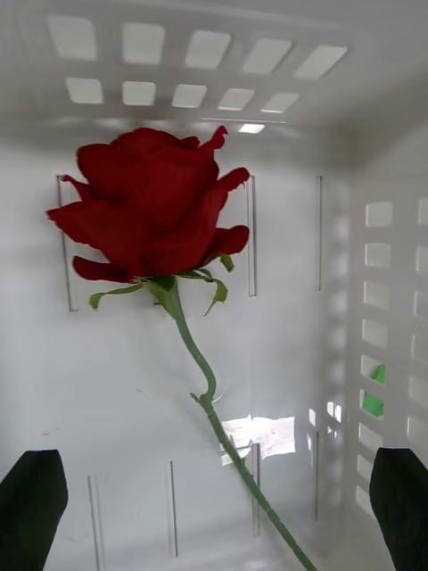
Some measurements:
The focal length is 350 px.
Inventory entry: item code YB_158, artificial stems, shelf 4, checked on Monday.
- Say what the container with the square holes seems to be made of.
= It seems to be made of white plastic.
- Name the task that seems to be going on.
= Picking or placing a rose
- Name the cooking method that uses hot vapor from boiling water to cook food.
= Steaming
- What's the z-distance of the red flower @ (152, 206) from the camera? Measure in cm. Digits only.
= 14
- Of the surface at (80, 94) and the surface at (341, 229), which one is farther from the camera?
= surface at (341, 229)
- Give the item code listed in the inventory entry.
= YB_158
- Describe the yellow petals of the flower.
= The flower's petals are actually deep red, not yellow, and they curl outward at the edges.
